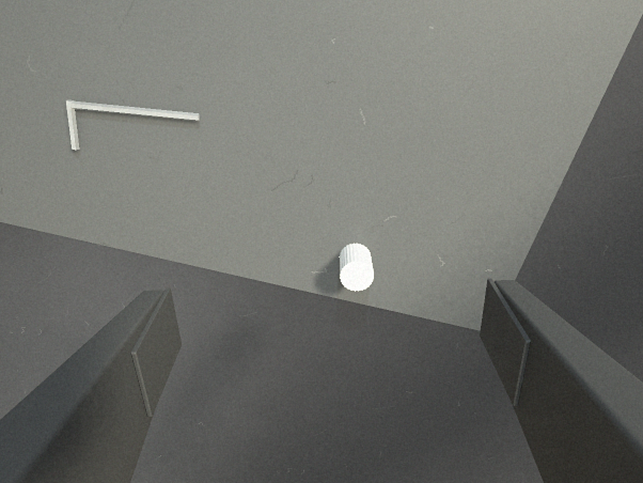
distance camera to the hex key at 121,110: 20.8 cm
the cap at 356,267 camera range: 21.9 cm
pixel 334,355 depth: 26.5 cm
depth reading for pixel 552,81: 20.2 cm
